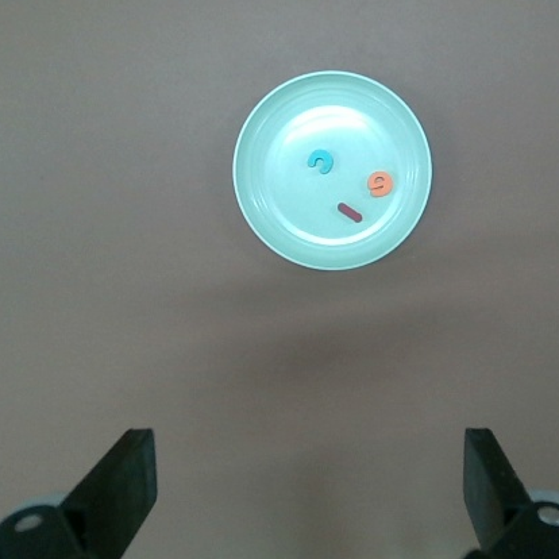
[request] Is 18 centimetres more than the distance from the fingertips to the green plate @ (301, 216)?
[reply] Nope.
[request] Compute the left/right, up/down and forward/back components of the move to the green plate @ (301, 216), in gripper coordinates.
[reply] Left: 3.5 centimetres, up: 5.5 centimetres, forward: 38.8 centimetres.
